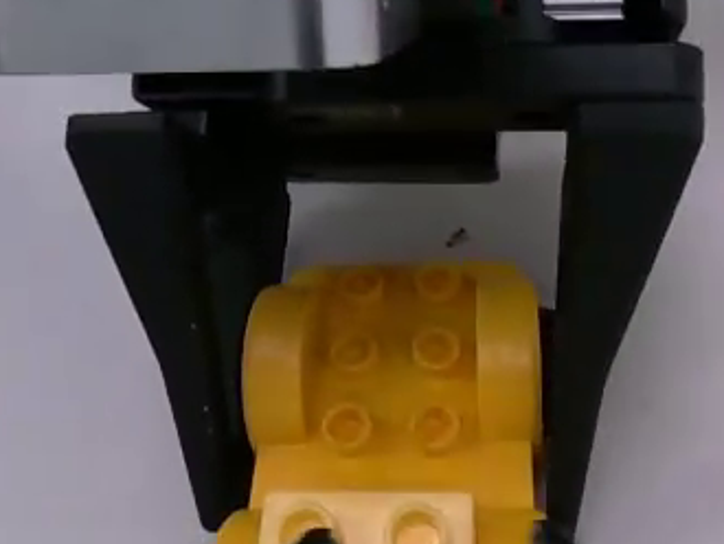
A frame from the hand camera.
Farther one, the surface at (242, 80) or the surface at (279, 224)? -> The surface at (279, 224).
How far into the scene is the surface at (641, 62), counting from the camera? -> Around 12.8 centimetres.
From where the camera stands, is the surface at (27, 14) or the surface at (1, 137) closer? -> The surface at (27, 14).
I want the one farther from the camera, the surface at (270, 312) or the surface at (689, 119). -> The surface at (270, 312).
